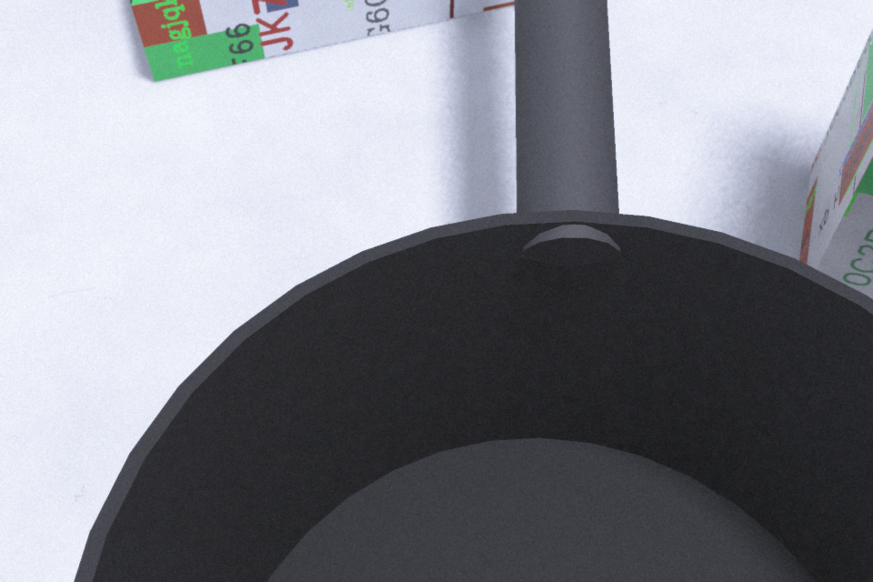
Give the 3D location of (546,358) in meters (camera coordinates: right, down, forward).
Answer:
(0.027, 0.016, 0.248)

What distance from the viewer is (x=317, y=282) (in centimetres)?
19.8

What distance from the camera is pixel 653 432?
0.266 m

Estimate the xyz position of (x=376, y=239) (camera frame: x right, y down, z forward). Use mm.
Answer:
(-19, -16, 324)

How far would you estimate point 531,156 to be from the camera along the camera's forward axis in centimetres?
21.9

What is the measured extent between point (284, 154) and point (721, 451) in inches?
6.84

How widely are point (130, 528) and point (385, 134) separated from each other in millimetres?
200

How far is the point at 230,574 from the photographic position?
0.765 feet

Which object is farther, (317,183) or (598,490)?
(317,183)

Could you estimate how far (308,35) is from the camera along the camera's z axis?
368mm

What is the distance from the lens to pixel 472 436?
0.904 feet

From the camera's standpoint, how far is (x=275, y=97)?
36.0 cm

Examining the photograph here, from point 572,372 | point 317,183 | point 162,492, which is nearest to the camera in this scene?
point 162,492

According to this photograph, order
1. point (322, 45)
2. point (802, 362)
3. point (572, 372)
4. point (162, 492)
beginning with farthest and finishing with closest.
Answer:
point (322, 45) > point (572, 372) > point (802, 362) > point (162, 492)

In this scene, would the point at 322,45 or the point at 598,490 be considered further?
the point at 322,45

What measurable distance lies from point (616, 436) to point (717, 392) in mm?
40

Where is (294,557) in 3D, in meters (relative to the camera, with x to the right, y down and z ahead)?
(-0.036, 0.068, 0.261)

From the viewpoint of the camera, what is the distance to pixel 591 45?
0.227 metres

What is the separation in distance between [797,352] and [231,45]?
0.230 metres

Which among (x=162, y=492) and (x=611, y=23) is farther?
(x=611, y=23)

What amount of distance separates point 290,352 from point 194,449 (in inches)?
1.06

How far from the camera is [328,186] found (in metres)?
0.337

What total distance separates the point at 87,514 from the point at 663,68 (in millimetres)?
242
